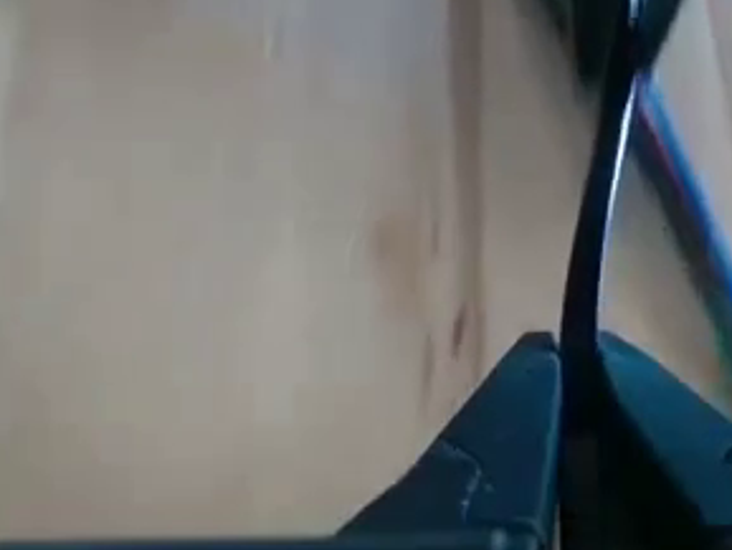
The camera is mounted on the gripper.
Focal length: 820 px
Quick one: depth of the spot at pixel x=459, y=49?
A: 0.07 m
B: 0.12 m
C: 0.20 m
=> C: 0.20 m
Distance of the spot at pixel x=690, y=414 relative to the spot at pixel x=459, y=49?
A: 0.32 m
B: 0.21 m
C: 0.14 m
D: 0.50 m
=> C: 0.14 m
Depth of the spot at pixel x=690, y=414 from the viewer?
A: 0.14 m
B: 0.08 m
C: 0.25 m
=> B: 0.08 m
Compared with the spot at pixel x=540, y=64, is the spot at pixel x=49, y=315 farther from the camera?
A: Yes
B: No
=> B: No
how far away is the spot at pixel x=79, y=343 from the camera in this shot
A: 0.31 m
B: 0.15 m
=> B: 0.15 m
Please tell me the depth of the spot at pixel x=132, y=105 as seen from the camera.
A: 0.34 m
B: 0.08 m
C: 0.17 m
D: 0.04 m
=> C: 0.17 m
